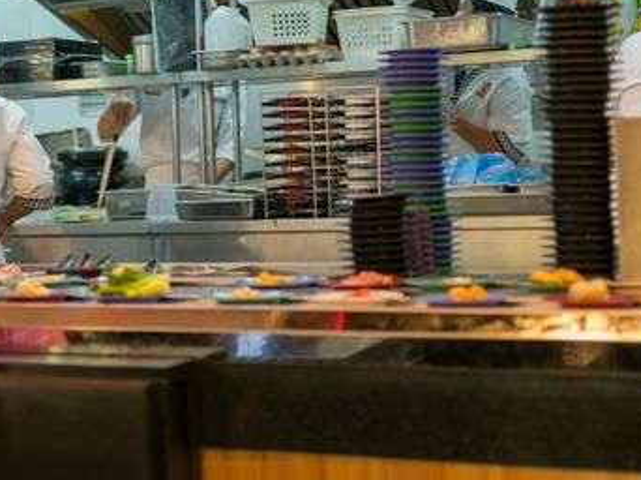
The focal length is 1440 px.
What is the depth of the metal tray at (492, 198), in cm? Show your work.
Edge pixels: (447, 201), (551, 198)
Actual size ≈ 33.9 cm
Size in pixels = √((551 − 447)² + (201 − 198)²) = 104 px
Distance from the camera = focal length × actual size / size in pixels = 1440 × 33.9 / 104 = 469.4 cm
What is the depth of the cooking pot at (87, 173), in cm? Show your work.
Edge pixels: (56, 176), (125, 176)
Actual size ≈ 32.8 cm
Size in pixels = 125 − 56 = 69 px
Distance from the camera = focal length × actual size / size in pixels = 1440 × 32.8 / 69 = 684.5 cm
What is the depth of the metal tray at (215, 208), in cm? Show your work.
Edge pixels: (176, 211), (255, 208)
Actual size ≈ 27.9 cm
Size in pixels = √((255 − 176)² + (211 − 208)²) = 79 px
Distance from the camera = focal length × actual size / size in pixels = 1440 × 27.9 / 79 = 508.6 cm
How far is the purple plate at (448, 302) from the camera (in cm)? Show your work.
Edge pixels: (418, 301), (507, 298)
Actual size ≈ 11.9 cm
Size in pixels = √((507 − 418)² + (301 − 298)²) = 89 px
Distance from the camera = focal length × actual size / size in pixels = 1440 × 11.9 / 89 = 192.5 cm
